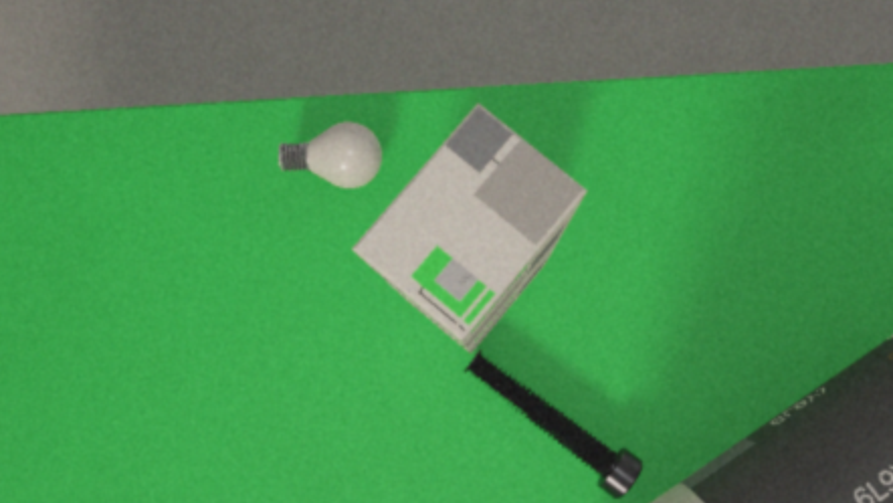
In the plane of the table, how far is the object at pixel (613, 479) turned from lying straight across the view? 37 deg
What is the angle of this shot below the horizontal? 81 deg
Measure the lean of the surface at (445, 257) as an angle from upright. 90 deg
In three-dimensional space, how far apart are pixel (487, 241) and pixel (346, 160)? 5.3 inches
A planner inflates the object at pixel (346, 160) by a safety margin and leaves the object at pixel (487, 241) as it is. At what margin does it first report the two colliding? 1.6 inches
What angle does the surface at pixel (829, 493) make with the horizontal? 22 deg
